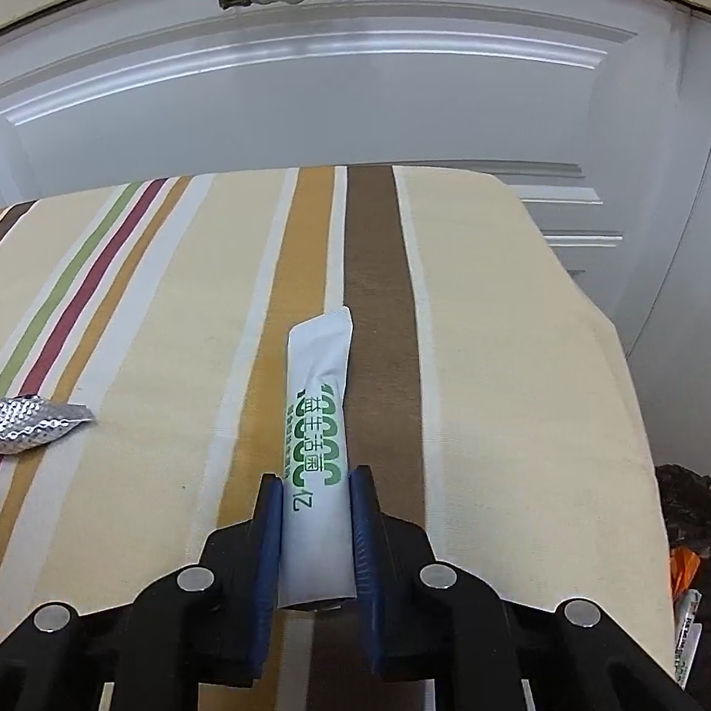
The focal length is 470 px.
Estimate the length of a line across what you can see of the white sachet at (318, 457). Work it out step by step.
Real size ≈ 1.6 cm
Edges: (283, 457), (347, 457)
Apparent size = 347 − 283 = 64 px
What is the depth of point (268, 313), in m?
0.196
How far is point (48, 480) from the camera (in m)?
0.148
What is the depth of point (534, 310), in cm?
18.4
